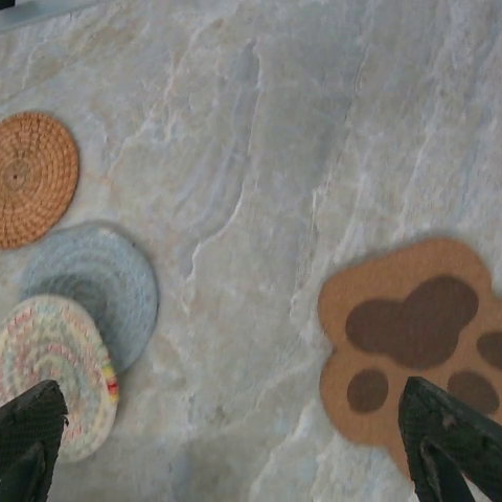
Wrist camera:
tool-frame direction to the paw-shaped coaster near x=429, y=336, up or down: down
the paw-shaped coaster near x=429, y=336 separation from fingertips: 15.8 centimetres
